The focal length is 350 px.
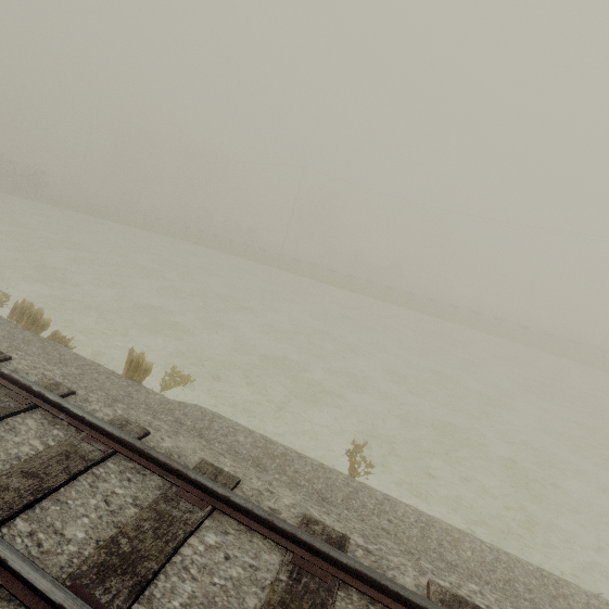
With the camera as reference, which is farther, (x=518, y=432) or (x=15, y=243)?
(x=15, y=243)

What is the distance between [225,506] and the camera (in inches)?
145

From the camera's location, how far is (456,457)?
8.92 meters

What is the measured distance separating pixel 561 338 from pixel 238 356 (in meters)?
31.2

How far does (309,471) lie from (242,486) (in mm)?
1219

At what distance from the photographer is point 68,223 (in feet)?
92.1

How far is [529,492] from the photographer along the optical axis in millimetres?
8213

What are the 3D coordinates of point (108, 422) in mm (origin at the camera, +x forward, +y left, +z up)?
(4478, 2611, -1574)

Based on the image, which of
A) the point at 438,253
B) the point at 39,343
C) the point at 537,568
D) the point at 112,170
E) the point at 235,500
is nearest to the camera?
the point at 235,500

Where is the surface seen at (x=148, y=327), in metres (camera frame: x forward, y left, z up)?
(11.71, 5.38, -0.79)

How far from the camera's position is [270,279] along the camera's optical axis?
28.3m

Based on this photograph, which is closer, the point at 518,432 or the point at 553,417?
the point at 518,432

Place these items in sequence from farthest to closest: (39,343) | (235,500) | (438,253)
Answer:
(438,253) → (39,343) → (235,500)

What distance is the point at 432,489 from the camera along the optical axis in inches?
290

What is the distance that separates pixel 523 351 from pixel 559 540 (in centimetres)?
2303

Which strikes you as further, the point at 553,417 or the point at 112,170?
the point at 112,170

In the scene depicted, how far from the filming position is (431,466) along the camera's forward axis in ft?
26.9

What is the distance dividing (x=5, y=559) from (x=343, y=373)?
35.2 feet

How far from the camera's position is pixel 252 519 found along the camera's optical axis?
3.60 m

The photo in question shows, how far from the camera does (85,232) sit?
25850 mm
